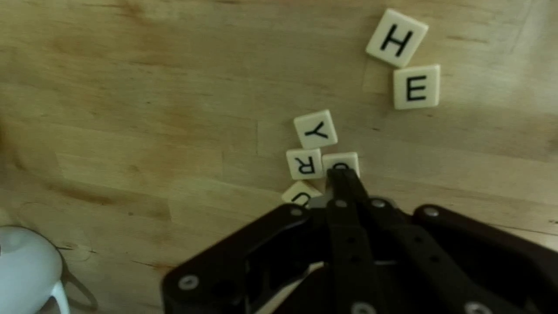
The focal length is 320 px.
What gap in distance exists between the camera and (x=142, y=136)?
7.69 inches

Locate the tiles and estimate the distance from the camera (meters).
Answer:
(316, 129), 0.163 meters

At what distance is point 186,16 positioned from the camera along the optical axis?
0.15m

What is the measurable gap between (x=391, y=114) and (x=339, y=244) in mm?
84

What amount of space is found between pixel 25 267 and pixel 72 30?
198 millimetres

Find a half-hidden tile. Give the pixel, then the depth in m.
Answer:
(348, 158), 0.169 m

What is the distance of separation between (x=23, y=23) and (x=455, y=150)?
23.4cm

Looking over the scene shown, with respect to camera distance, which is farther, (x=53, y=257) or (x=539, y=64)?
(x=53, y=257)

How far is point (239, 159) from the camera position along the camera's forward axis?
0.19 meters

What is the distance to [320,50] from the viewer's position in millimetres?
146

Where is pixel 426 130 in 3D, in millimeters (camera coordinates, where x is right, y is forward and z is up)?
(70, 155, 14)

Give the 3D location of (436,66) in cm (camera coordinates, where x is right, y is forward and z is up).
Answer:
(6.6, 13.7, 3.9)

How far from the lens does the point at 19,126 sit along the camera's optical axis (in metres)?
0.21

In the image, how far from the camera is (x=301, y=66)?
0.15 m

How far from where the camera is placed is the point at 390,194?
179 mm

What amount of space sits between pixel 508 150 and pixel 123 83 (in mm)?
201

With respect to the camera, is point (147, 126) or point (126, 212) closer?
point (147, 126)

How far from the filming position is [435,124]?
0.501 feet

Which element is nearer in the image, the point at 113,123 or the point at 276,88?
the point at 276,88
